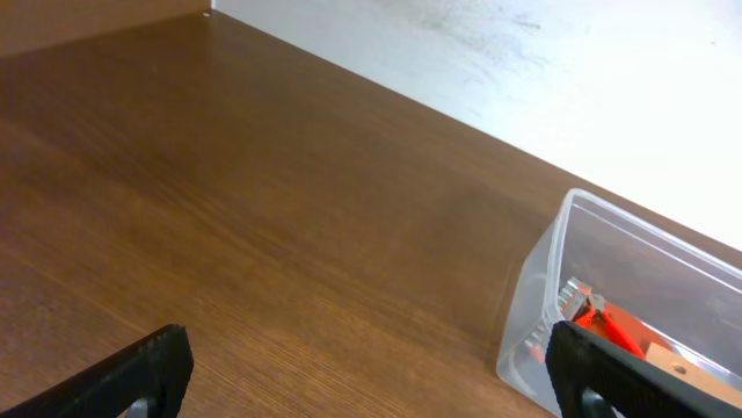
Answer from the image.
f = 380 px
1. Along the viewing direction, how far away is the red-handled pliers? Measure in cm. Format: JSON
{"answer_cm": 36.1}
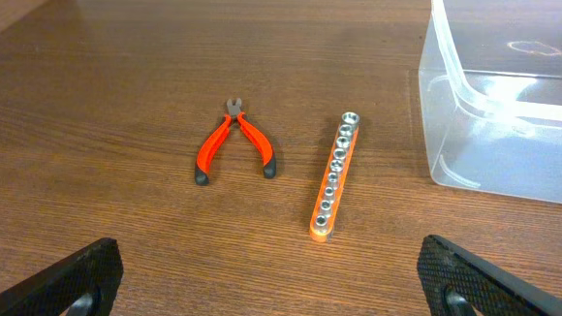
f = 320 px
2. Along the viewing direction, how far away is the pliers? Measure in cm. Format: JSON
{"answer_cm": 32.1}
